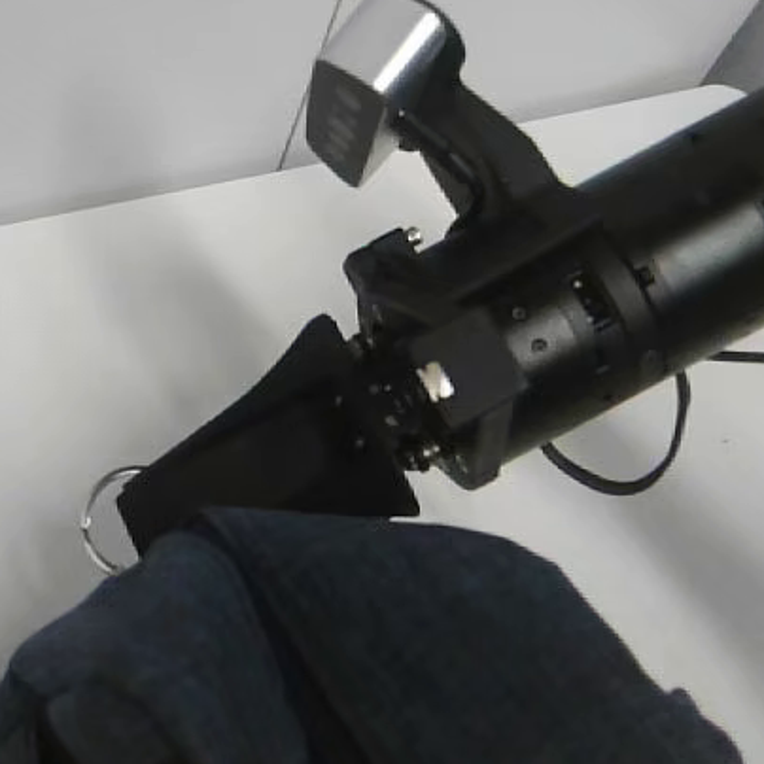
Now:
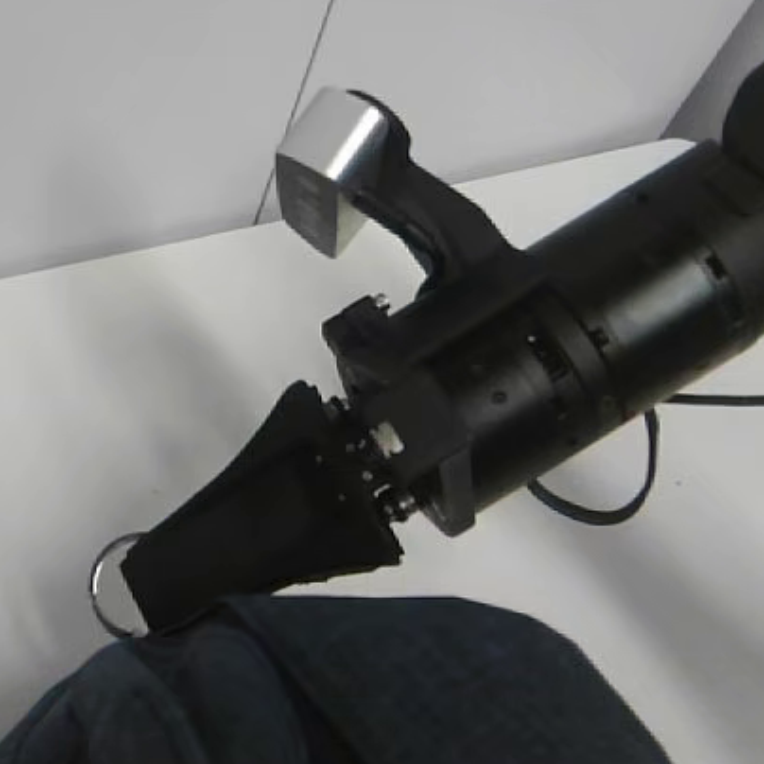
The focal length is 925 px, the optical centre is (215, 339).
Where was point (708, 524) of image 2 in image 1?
[745, 485]
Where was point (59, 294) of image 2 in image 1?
[74, 239]
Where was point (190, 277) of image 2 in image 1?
[209, 223]
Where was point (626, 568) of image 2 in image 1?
[660, 529]
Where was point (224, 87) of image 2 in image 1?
[248, 21]
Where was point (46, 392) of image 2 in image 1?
[60, 340]
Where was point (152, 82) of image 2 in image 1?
[173, 13]
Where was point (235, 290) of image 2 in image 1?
[256, 237]
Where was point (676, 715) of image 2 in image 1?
[709, 681]
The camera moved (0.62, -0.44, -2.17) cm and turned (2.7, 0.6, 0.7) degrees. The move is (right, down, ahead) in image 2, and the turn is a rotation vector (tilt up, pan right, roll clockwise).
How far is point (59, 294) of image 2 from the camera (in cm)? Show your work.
Match in image 1: (74, 239)
Lens distortion: small
Without the rotation = (74, 239) rotated by (-2.7, -0.6, -0.7) degrees = (64, 285)
Shift in y = 285 − 294 = -9 px, too small to triangulate
Depth ≈ 57.7 cm
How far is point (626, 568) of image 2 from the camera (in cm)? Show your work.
Match in image 1: (660, 529)
Lens distortion: small
Without the rotation = (660, 529) rotated by (-2.7, -0.6, -0.7) degrees = (655, 568)
Shift in x = 655 − 626 = 29 px
Pixels from centre = 655 − 215 = 440 px
Depth = (focal length × move right − pixels from centre × move ahead) ÷ shift = (925 × 0.62 − 440 × (-2.17)) ÷ 29 = (573.5 − (-954.8)) ÷ 29 = 1528.3 ÷ 29 = 52.7 cm
